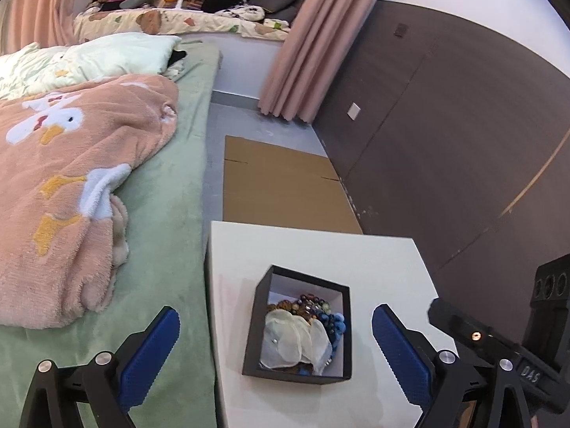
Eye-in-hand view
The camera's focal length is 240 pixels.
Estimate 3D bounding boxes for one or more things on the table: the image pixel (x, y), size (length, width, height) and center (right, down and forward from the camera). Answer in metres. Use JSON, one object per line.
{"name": "black open box", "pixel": [278, 283], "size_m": [0.122, 0.118, 0.058], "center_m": [0.017, 0.132, 0.250]}

